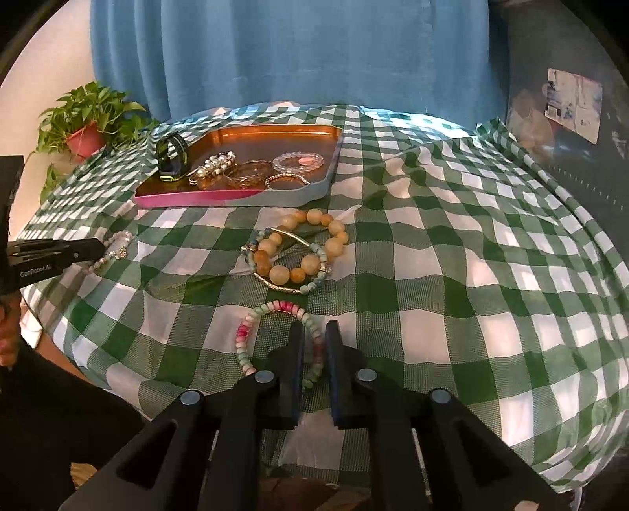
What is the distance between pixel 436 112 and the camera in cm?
42.3

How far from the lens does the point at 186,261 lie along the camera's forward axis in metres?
0.171

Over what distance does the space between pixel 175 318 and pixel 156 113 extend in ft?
2.522

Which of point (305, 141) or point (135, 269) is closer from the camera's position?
point (135, 269)

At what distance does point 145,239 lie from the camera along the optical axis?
19.4 centimetres

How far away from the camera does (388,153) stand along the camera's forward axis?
1.025 feet

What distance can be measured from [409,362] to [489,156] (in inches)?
19.25

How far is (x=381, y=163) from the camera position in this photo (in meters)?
0.261

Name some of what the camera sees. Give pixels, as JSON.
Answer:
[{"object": "pink-green bead bracelet", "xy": [251, 333]}]

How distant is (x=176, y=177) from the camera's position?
10.78 inches

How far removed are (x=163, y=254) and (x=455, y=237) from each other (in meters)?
0.242

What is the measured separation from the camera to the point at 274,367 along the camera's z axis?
8.5 cm

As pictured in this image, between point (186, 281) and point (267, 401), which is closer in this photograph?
point (267, 401)

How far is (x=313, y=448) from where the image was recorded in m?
0.086

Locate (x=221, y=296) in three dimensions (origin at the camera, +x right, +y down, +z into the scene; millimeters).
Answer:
(-60, 19, 148)

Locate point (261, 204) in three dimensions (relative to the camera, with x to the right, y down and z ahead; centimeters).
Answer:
(-4.7, -5.7, 21.1)

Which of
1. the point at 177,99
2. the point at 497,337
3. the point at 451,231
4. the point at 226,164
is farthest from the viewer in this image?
the point at 177,99

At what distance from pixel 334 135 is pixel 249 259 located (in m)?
0.307
